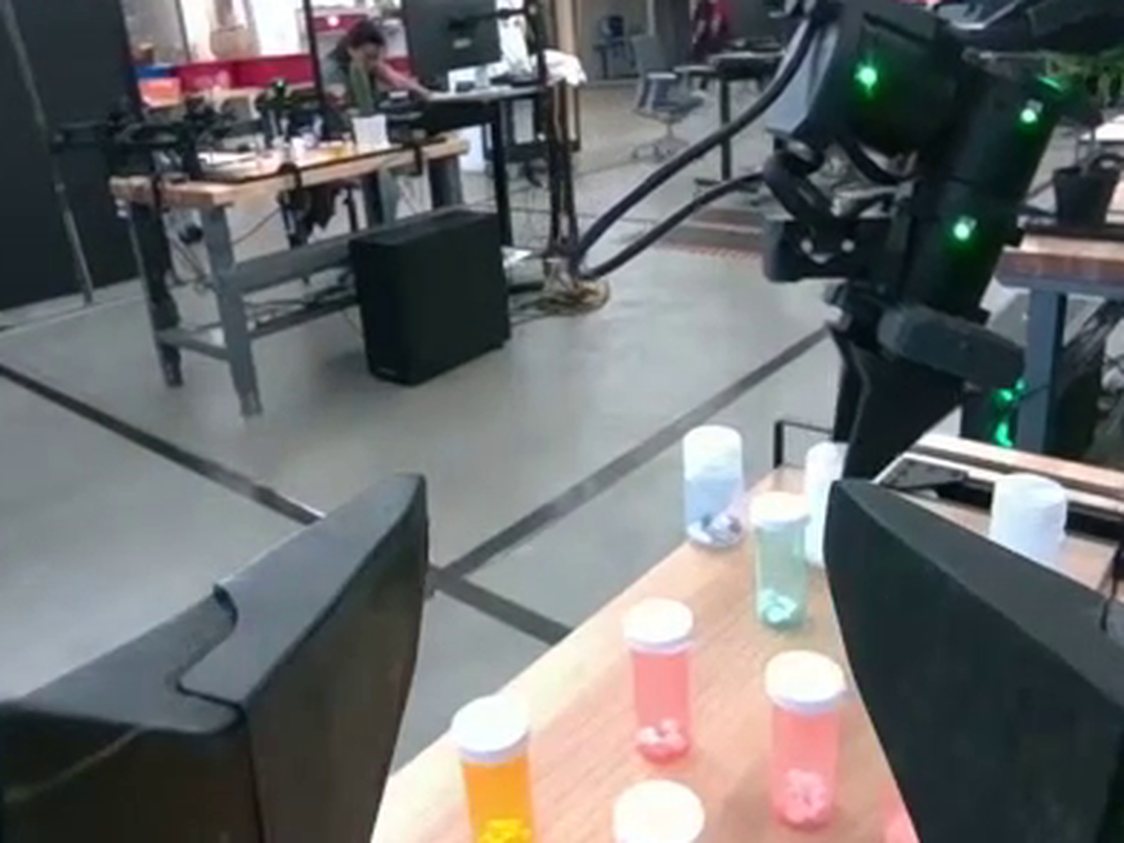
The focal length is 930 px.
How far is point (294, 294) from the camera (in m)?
4.341
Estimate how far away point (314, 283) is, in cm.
429.2
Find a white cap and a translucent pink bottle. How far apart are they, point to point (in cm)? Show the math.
White cap: pixel (659, 818), depth ≈ 27.4 cm
Translucent pink bottle: pixel (659, 622), depth ≈ 36.4 cm
Gap across the image ≈ 3.4 cm
Depth gap = 36.4 - 27.4 = 9.0 cm
Total distance = √(gap across the image² + depth gap²) = √(3.4² + 9.0²) = 9.6 cm
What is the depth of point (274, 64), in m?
4.299
